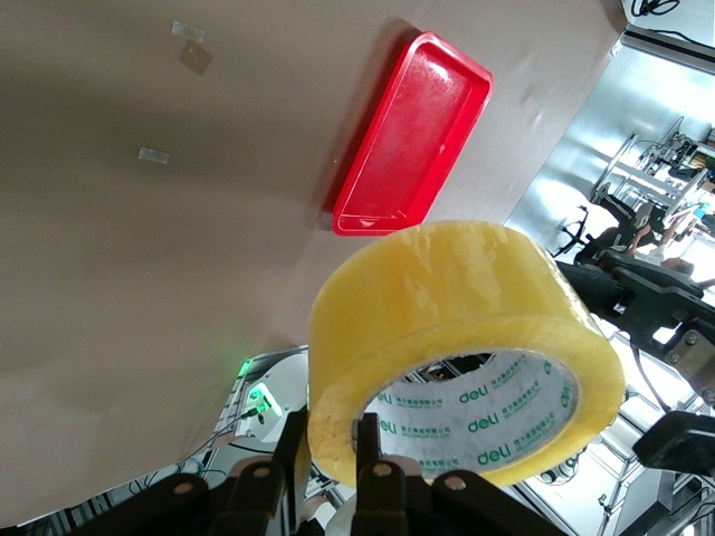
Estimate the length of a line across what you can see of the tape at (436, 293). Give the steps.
Real size ≈ 9.7 cm
Opposite edges: (310, 353), (615, 353)
Apparent size = 615 - 310 = 305 px
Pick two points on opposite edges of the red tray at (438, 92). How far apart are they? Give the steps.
Real size ≈ 34.6 cm
Opposite edges: (369, 235), (457, 50)
Apparent size = √((457 - 369)² + (235 - 50)²) = 205 px
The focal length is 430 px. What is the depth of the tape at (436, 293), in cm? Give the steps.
Distance = focal length · real size / apparent size = 430 · 9.7 / 305 = 13.7 cm
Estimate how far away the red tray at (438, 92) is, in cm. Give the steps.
Distance = focal length · real size / apparent size = 430 · 34.6 / 205 = 72.6 cm
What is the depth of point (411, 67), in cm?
67.1
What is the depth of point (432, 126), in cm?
80.3
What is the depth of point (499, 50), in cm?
80.4
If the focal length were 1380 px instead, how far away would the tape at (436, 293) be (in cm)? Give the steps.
Distance = focal length · real size / apparent size = 1380 · 9.7 / 305 = 43.9 cm
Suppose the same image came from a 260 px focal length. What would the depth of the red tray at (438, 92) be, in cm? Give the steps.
Distance = focal length · real size / apparent size = 260 · 34.6 / 205 = 43.9 cm
